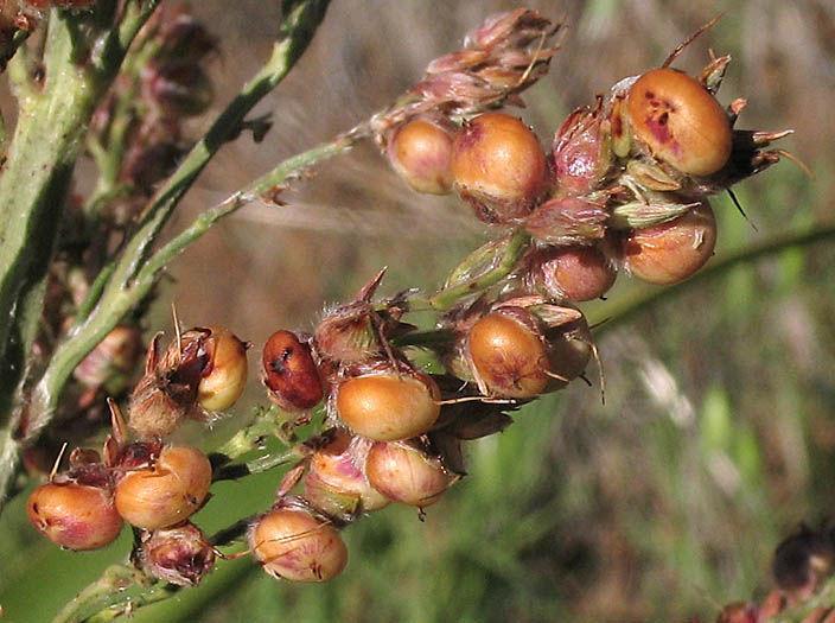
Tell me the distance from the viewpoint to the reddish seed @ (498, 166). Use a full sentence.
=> Along the camera's viewing axis, the reddish seed @ (498, 166) is 6.5 cm out.
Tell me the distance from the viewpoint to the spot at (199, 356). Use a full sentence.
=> Along the camera's viewing axis, the spot at (199, 356) is 6.8 cm out.
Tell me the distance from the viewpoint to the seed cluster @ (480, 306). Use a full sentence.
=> Along the camera's viewing axis, the seed cluster @ (480, 306) is 6.8 cm out.
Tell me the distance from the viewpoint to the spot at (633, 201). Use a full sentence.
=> Along the camera's viewing axis, the spot at (633, 201) is 6.5 cm out.
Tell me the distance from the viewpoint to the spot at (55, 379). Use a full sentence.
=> Along the camera's viewing axis, the spot at (55, 379) is 7.6 cm out.
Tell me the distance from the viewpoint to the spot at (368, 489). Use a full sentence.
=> Along the camera's viewing axis, the spot at (368, 489) is 6.8 cm out.
